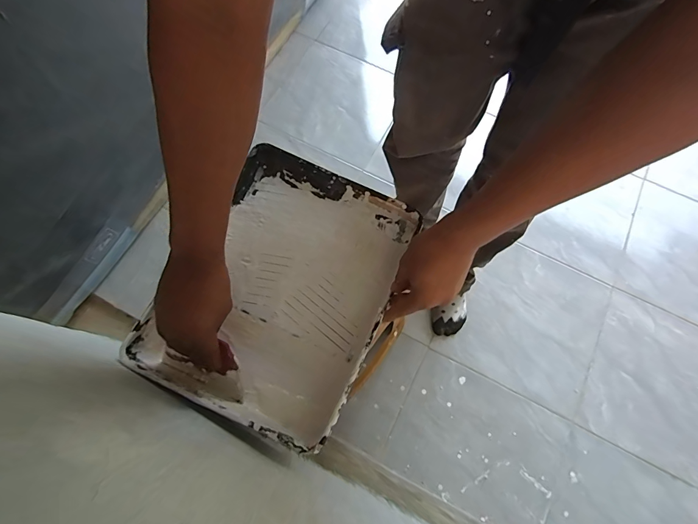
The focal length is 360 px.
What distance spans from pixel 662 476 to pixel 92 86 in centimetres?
148.2

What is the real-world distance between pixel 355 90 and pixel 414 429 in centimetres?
106.2

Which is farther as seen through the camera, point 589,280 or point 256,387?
point 589,280

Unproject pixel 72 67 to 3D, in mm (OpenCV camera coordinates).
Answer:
(-466, -328, 611)

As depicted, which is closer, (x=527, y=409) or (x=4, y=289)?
(x=4, y=289)

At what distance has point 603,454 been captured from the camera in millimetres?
864

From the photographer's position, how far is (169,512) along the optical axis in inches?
7.81

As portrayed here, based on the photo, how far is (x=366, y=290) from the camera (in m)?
0.526

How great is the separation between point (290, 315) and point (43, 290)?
61.5cm

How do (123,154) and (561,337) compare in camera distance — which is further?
(561,337)

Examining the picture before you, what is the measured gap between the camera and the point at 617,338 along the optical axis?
0.959m

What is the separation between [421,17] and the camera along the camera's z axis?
1.530 feet

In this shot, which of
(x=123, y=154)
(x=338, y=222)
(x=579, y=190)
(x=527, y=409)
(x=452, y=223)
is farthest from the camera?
(x=527, y=409)

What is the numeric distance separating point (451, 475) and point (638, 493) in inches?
16.98

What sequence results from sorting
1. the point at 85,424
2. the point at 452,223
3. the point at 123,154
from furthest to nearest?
1. the point at 123,154
2. the point at 452,223
3. the point at 85,424

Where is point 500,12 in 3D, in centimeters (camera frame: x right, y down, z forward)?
(18.3, -30.2, 43.8)

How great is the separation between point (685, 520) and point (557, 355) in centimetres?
42.6

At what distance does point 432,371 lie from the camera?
0.926m

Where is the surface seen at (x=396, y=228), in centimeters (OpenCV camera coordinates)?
(7.2, -5.0, 54.6)

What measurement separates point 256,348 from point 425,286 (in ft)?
0.832

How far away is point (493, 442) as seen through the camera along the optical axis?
0.879 m

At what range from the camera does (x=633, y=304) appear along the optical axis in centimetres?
98.1

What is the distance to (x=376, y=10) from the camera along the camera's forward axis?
1885mm
